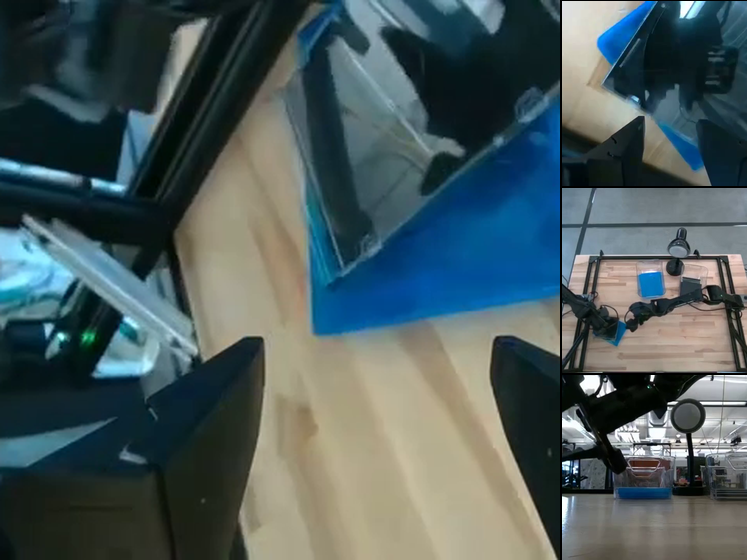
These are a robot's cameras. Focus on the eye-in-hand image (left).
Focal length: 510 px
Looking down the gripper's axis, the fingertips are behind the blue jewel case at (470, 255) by 0.09 metres.
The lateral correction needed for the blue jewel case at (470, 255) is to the right.
